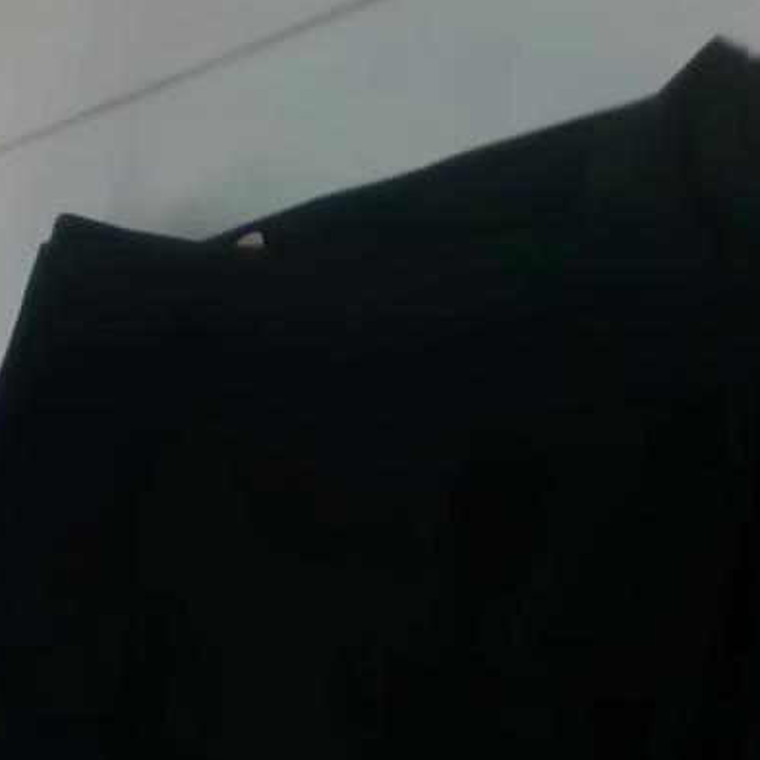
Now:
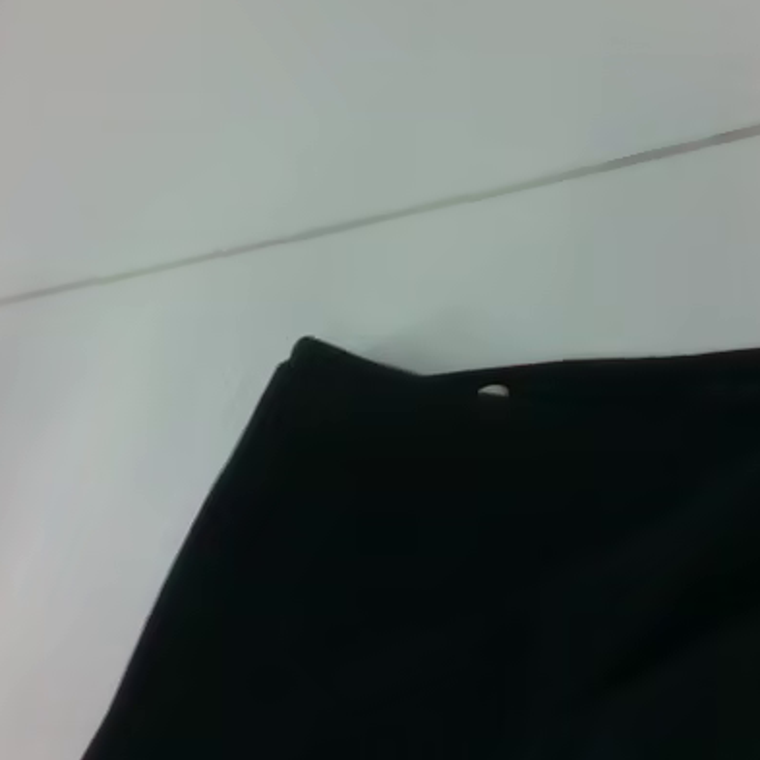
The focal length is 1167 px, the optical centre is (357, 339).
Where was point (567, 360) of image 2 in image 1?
[320, 202]
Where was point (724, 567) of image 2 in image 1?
[448, 368]
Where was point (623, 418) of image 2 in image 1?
[367, 248]
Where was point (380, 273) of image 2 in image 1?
[160, 142]
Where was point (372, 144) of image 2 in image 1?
[144, 14]
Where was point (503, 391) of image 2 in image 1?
[258, 240]
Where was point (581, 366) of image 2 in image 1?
[330, 205]
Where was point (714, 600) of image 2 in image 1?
[442, 398]
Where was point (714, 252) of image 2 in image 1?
[437, 81]
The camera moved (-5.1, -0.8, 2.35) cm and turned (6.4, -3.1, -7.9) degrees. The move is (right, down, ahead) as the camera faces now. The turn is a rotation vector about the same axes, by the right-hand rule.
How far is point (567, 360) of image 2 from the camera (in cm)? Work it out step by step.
In image 1: (320, 202)
Lens distortion: small
Without the rotation = (320, 202) rotated by (-6.4, 3.1, 7.9) degrees = (393, 333)
Shift in x = 393 − 567 = -174 px
Pixels from centre = 393 − 357 = 36 px
Depth = (focal length × move right − pixels from centre × move ahead) / shift = (1167 × (-5.1) − 36 × 2.35) / (-174) = (-5951.7 − 84.6) / (-174) = -6036.3 / (-174) = 34.7 cm
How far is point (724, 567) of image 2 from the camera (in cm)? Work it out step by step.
In image 1: (448, 368)
Lens distortion: small
Without the rotation = (448, 368) rotated by (-6.4, 3.1, 7.9) degrees = (499, 516)
Shift in x = 499 − 724 = -225 px
Pixels from centre = 499 − 357 = 142 px
Depth = (focal length × move right − pixels from centre × move ahead) / shift = (1167 × (-5.1) − 142 × 2.35) / (-225) = (-5951.7 − 333.7) / (-225) = -6285.4 / (-225) = 27.9 cm
